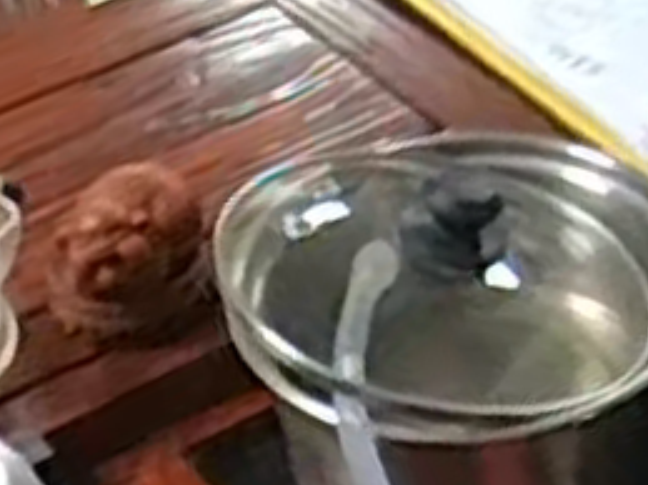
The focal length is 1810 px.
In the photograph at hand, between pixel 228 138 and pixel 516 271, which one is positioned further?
pixel 228 138

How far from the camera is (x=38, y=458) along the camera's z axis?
0.72 m

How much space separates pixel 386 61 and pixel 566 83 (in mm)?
109

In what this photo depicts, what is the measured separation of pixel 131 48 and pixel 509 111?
21.8cm

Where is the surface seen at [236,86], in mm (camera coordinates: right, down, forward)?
(-45, -81, 947)

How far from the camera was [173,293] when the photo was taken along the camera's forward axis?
2.523ft

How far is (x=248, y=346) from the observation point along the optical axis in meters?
0.64

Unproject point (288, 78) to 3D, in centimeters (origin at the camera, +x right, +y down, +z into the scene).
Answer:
(-1.8, -8.6, 95.3)

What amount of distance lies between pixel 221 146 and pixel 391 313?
260mm

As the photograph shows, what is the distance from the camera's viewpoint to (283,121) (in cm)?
92.2

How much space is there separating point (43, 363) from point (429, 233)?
23.5 cm

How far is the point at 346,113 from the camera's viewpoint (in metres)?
0.92

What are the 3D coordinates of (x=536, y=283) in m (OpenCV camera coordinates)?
(0.088, 0.017, 0.748)

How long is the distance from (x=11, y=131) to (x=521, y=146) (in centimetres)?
30.6

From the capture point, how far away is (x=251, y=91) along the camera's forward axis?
3.094 ft

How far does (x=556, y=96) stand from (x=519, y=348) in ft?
0.62

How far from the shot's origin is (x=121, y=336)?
78.1 centimetres

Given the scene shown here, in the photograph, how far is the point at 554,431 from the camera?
2.127 ft

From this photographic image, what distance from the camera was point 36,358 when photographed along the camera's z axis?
2.653 ft
